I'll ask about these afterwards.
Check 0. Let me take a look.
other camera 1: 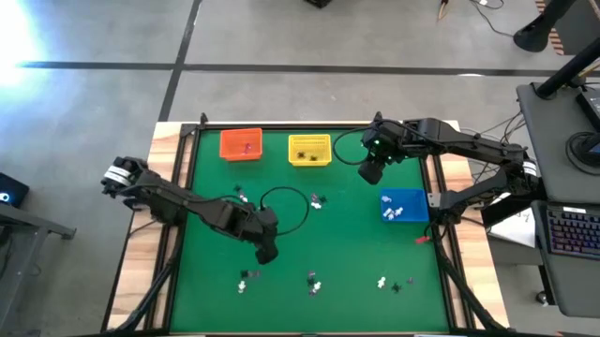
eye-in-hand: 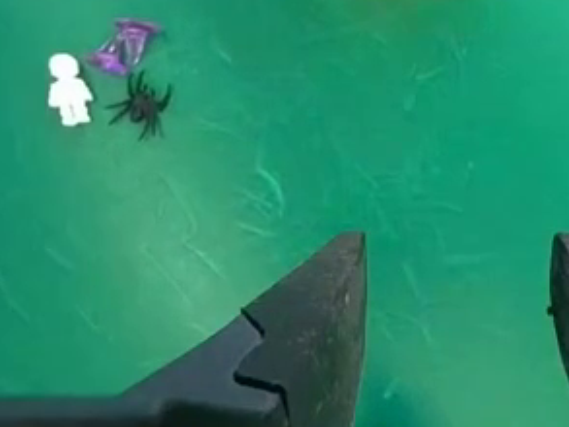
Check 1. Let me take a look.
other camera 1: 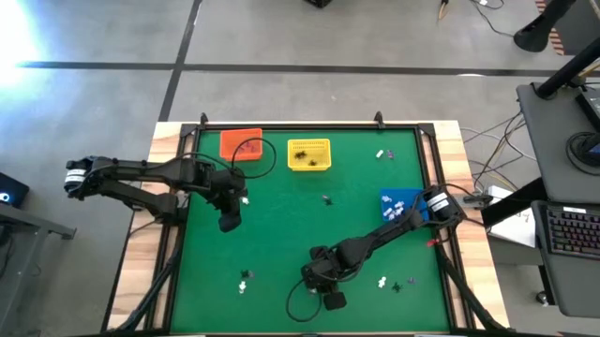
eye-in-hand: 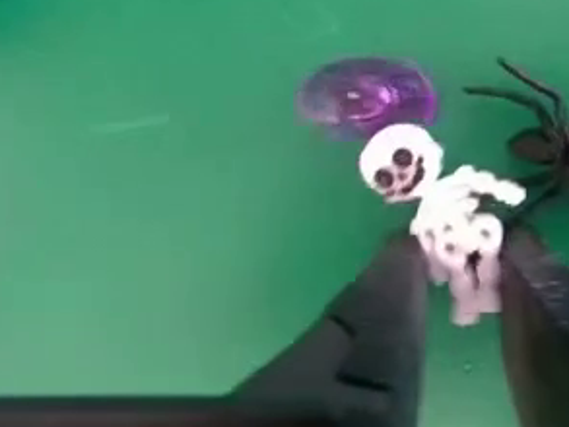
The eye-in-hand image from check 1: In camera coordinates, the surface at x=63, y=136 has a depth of 130 mm.
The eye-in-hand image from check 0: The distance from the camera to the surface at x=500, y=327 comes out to 318 mm.
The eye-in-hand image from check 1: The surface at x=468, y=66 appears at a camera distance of 99 mm.
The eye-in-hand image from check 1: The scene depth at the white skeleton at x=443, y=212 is 94 mm.
